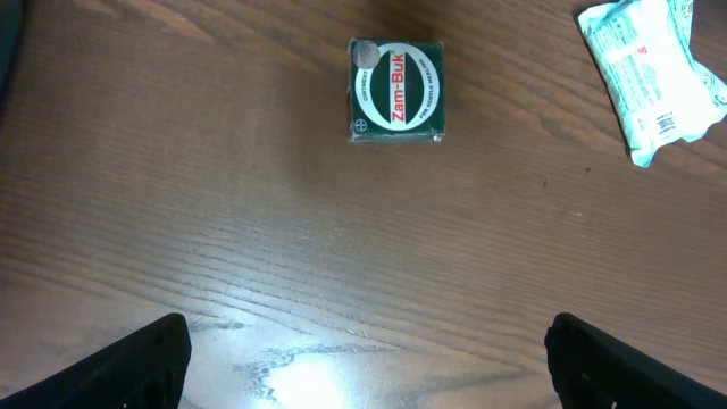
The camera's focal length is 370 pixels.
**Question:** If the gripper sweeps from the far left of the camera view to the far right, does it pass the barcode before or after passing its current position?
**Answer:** after

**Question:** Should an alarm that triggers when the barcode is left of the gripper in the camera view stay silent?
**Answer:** yes

